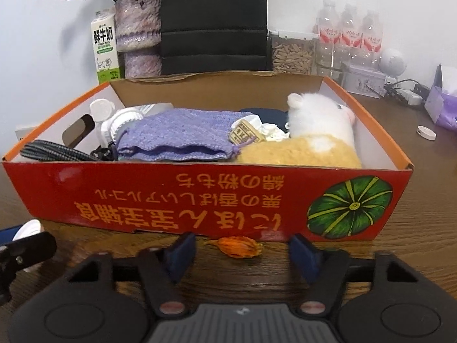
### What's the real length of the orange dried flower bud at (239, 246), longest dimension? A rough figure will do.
3 centimetres

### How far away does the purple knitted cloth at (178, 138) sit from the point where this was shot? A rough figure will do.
17 centimetres

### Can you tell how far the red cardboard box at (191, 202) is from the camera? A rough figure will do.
14 centimetres

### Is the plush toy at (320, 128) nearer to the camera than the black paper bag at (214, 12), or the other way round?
The plush toy

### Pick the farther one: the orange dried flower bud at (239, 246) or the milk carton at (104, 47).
The milk carton

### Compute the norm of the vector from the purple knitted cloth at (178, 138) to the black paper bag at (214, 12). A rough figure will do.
44 centimetres

